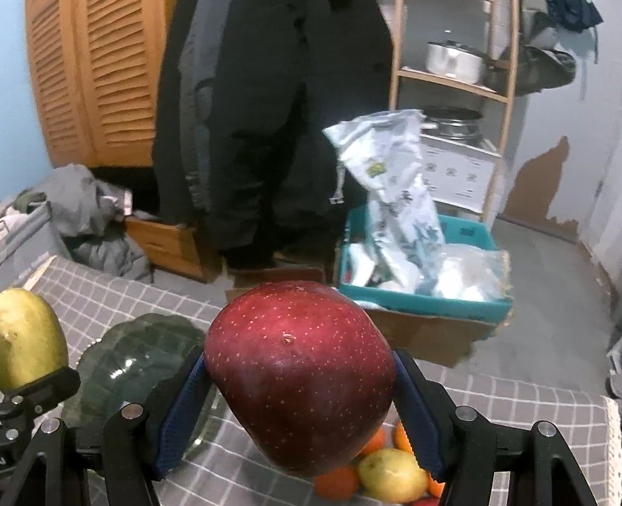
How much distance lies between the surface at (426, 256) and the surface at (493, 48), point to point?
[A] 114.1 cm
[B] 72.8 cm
B
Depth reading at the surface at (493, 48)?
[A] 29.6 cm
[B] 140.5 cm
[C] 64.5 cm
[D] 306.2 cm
C
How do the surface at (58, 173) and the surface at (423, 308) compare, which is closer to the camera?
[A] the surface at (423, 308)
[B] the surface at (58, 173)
A
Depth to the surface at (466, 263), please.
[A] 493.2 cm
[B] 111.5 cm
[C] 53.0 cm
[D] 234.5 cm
C
